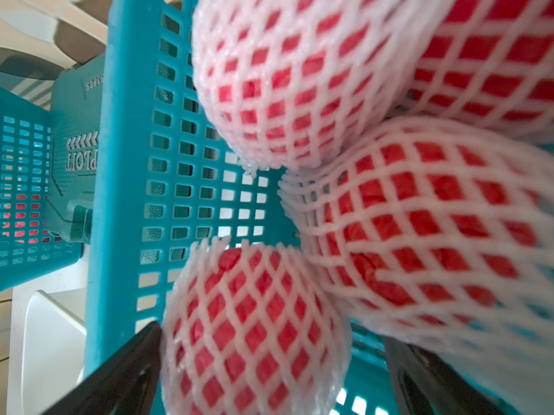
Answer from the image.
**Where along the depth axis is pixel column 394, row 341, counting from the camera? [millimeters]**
89 millimeters.

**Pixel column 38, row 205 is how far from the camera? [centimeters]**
29.0 centimeters.

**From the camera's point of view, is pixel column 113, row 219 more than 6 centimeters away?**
Yes.

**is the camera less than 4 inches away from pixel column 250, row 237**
No.

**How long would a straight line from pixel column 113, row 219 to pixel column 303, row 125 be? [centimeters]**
8.4 centimeters.

